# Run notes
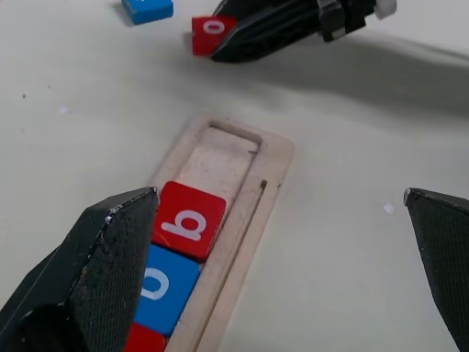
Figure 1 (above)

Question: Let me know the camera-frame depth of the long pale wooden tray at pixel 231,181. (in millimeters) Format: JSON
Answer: {"answer_mm": 181}

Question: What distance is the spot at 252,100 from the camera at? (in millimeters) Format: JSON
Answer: {"answer_mm": 213}

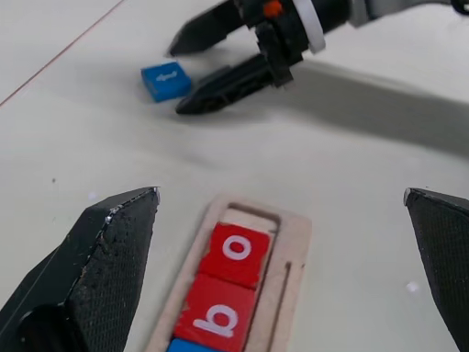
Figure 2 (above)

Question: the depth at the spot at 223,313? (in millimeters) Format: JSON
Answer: {"answer_mm": 167}

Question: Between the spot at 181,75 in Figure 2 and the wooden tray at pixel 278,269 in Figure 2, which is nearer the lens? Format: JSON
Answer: {"answer": "wooden tray at pixel 278,269 in Figure 2"}

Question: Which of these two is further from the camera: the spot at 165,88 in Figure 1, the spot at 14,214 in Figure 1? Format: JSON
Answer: {"answer": "spot at 165,88 in Figure 1"}

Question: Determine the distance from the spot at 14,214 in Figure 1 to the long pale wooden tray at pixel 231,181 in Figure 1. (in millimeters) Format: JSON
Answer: {"answer_mm": 100}

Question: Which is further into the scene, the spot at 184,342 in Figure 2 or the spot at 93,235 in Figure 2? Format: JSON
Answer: {"answer": "spot at 184,342 in Figure 2"}

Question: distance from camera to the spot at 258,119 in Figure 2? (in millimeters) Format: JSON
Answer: {"answer_mm": 252}

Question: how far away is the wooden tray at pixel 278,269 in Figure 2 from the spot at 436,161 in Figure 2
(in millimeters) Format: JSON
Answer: {"answer_mm": 143}

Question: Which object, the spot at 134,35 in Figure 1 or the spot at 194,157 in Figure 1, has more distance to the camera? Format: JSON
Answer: {"answer": "spot at 134,35 in Figure 1"}

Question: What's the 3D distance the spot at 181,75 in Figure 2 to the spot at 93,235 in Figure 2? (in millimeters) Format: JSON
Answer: {"answer_mm": 219}

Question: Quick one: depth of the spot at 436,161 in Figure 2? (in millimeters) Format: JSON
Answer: {"answer_mm": 243}

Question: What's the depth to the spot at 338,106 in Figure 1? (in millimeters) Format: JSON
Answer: {"answer_mm": 215}

